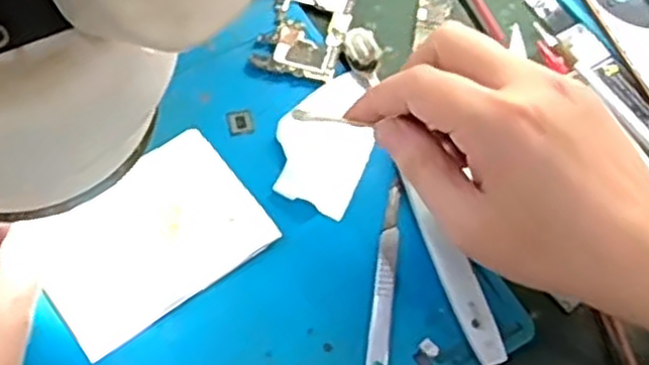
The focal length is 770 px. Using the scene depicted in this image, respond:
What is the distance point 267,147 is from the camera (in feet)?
1.29

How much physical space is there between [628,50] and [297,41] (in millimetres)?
180

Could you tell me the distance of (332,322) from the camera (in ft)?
1.16

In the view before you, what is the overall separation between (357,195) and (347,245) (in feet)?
0.09

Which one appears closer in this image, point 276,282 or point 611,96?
point 276,282

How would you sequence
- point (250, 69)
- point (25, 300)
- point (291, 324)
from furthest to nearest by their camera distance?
1. point (250, 69)
2. point (291, 324)
3. point (25, 300)

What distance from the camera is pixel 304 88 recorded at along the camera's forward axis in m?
0.41

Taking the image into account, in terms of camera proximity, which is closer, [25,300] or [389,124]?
[25,300]

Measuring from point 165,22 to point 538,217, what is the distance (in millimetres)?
195

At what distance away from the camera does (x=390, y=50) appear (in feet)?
1.42

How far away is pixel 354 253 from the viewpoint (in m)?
0.37

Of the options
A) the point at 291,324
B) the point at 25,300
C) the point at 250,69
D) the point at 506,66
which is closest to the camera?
the point at 25,300

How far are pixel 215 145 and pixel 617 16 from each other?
9.33 inches

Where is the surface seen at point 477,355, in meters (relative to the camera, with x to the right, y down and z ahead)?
(0.067, 0.077, 0.349)

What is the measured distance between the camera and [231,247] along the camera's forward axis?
1.189 feet

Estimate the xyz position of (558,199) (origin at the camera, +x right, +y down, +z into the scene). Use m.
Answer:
(0.083, 0.006, 0.288)

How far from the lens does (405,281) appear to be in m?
0.37

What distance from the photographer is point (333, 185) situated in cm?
38.4

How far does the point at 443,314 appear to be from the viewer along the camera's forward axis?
36.1 centimetres

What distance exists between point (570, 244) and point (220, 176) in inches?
6.60

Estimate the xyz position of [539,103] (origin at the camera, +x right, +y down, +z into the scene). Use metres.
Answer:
(0.080, -0.030, 0.301)

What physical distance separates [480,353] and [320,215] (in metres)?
0.10

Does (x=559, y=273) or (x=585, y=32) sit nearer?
(x=559, y=273)
